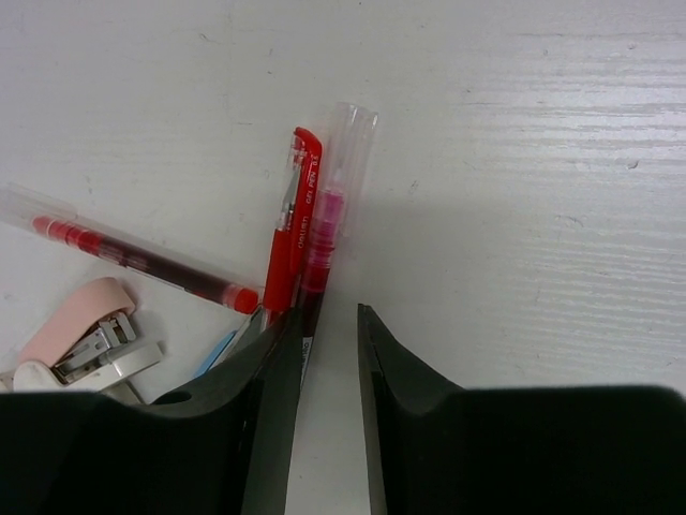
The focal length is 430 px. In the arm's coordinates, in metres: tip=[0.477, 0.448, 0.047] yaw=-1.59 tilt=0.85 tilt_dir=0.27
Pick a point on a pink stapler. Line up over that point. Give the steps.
Pink stapler: pixel (78, 327)
Spot straight below the gripper: (338, 310)
Gap right in the picture ≈ -0.102 m
Gap up in the picture ≈ -0.007 m
Picture right, in the arm's axes = (cos(yaw), sin(yaw)) = (cos(-1.59), sin(-1.59)) = (-0.019, -1.000)
Picture up, in the arm's axes = (-sin(yaw), cos(yaw)) = (1.000, -0.019)
Move = gap right × picture right + gap up × picture up = -0.102 × (-0.019, -1.000) + (-0.007) × (1.000, -0.019) = (-0.005, 0.102) m
Target = tip + move = (0.477, 0.448) + (-0.005, 0.102) = (0.472, 0.550) m
Distance to move = √((-0.005)² + 0.102²) = 0.102 m
Lined up to begin with (within 0.02 m)? 0.102 ≥ 0.02, so no
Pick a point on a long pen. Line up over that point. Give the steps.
Long pen: pixel (130, 256)
Spot straight below the gripper: (338, 310)
Gap right in the picture ≈ -0.088 m
Gap up in the picture ≈ 0.020 m
Picture right, in the arm's axes = (cos(yaw), sin(yaw)) = (cos(-1.59), sin(-1.59)) = (-0.019, -1.000)
Picture up, in the arm's axes = (-sin(yaw), cos(yaw)) = (1.000, -0.019)
Move = gap right × picture right + gap up × picture up = -0.088 × (-0.019, -1.000) + 0.020 × (1.000, -0.019) = (0.022, 0.088) m
Target = tip + move = (0.477, 0.448) + (0.022, 0.088) = (0.499, 0.536) m
Distance to move = √(0.022² + 0.088²) = 0.091 m
Lined up to begin with (within 0.02 m)? 0.091 ≥ 0.02, so no
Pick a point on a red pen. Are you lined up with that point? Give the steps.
Red pen: pixel (286, 230)
Spot straight below the gripper: (338, 310)
Gap right in the picture ≈ -0.016 m
Gap up in the picture ≈ 0.031 m
Picture right, in the arm's axes = (cos(yaw), sin(yaw)) = (cos(-1.59), sin(-1.59)) = (-0.019, -1.000)
Picture up, in the arm's axes = (-sin(yaw), cos(yaw)) = (1.000, -0.019)
Move = gap right × picture right + gap up × picture up = -0.016 × (-0.019, -1.000) + 0.031 × (1.000, -0.019) = (0.031, 0.015) m
Target = tip + move = (0.477, 0.448) + (0.031, 0.015) = (0.508, 0.463) m
Distance to move = √(0.031² + 0.015²) = 0.034 m
Lined up (within 0.02 m)? 0.034 ≥ 0.02, so no
